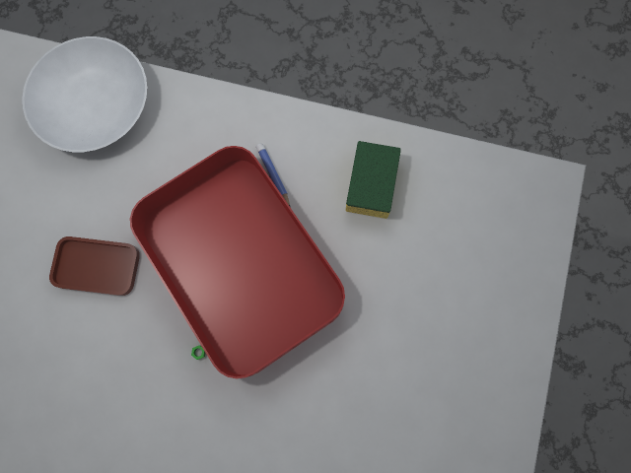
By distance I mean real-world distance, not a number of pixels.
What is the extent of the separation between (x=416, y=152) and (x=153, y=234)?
1.249 ft

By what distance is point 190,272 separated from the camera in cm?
71.0

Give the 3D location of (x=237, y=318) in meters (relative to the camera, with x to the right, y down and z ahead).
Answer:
(-0.103, 0.108, 0.695)

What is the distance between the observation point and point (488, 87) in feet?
5.54

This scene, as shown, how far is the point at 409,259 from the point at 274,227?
187 mm

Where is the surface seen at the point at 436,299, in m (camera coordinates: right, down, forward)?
(0.159, 0.082, 0.697)

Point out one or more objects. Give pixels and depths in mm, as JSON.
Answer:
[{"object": "bowl", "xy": [84, 94], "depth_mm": 770}, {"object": "marker", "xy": [272, 171], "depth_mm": 729}]

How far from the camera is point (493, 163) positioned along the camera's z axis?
0.73 metres

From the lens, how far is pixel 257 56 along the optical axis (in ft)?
5.69

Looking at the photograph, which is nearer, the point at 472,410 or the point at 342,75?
the point at 472,410

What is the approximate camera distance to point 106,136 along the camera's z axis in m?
0.75

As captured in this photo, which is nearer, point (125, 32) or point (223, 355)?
point (223, 355)

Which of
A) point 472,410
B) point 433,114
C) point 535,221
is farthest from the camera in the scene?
point 433,114

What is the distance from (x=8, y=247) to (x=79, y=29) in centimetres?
131.8

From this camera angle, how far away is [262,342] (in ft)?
2.26

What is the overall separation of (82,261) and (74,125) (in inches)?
7.86

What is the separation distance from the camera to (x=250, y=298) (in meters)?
0.70

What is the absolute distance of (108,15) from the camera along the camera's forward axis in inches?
70.19
